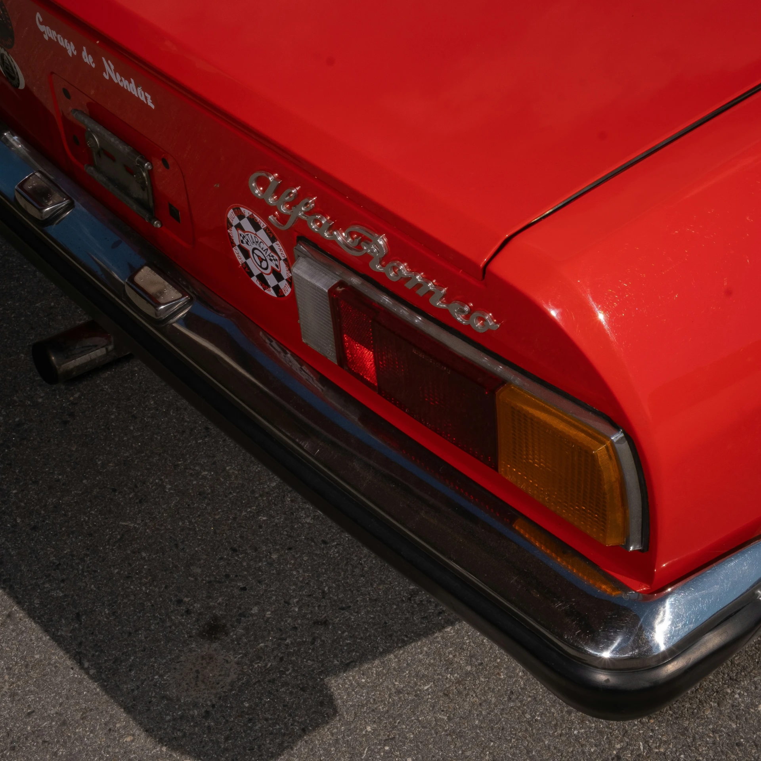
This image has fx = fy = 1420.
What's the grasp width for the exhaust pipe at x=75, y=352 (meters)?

I'd estimate 0.051 meters.

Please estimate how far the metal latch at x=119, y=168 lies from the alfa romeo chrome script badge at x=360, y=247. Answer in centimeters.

Approximately 31.4 centimeters.

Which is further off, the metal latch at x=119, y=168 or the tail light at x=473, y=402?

The metal latch is further away.

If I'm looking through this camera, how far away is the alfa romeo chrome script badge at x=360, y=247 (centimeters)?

Approximately 98.9 centimeters.

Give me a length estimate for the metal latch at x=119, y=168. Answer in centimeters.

About 12.2 centimeters.

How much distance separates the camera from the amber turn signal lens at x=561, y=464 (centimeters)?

Depth: 97.1 centimeters.

